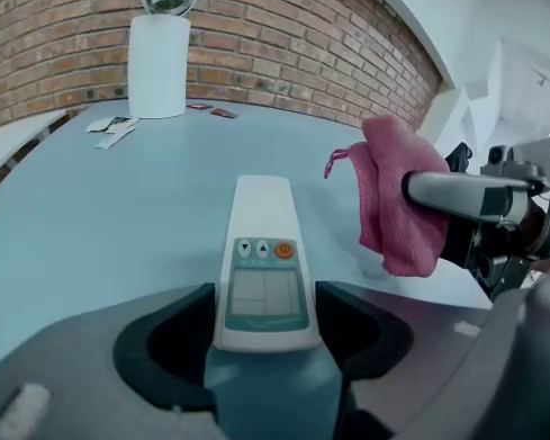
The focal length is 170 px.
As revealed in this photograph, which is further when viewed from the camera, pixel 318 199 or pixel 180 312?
pixel 318 199

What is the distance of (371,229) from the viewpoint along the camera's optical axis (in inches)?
5.13

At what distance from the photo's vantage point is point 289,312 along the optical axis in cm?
8.9

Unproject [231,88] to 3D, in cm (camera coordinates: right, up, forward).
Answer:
(-15.4, 46.6, 48.6)

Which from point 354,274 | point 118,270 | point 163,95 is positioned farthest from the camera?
point 163,95

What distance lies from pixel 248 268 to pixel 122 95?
70.6 cm

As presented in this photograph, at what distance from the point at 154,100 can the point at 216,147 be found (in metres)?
0.20

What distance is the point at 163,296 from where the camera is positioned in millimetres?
67

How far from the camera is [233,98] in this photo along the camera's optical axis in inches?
20.30

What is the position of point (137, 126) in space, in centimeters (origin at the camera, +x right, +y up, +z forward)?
(-26.6, 17.5, 24.0)

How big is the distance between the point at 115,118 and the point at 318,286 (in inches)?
17.43

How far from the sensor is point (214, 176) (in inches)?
7.73

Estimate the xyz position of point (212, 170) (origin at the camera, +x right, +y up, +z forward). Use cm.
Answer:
(-8.1, 6.3, 20.3)

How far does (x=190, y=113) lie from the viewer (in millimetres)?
343

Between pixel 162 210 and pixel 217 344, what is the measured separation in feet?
0.41

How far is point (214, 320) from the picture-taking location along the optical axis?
0.08m

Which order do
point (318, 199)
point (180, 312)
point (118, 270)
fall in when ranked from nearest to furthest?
point (180, 312) < point (118, 270) < point (318, 199)

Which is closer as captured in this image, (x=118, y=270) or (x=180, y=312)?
(x=180, y=312)

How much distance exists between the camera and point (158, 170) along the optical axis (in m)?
0.18

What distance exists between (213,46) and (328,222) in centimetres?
62.9

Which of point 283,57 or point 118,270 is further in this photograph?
point 283,57

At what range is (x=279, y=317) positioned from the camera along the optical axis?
0.283ft

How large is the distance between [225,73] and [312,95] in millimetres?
379
